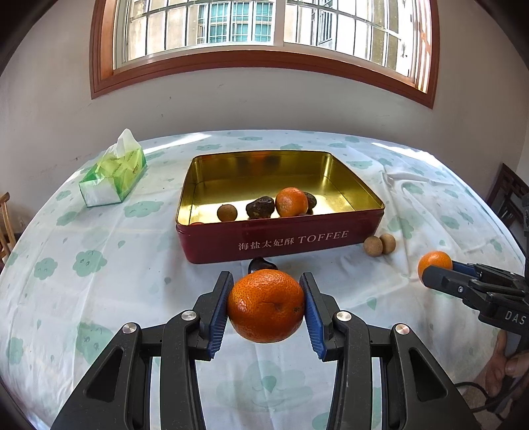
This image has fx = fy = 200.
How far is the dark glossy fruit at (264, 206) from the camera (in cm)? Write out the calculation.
Physical size ≈ 3.5 cm
Endpoints: (246, 208), (275, 206)
Size in pixels = √((275 − 246)² + (208 − 206)²) = 29 px
Distance = focal length × physical size / size in pixels = 200 × 3.5 / 29 = 24.1 cm
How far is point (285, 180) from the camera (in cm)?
34.5
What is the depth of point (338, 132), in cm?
72.5
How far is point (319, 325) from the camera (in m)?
0.076
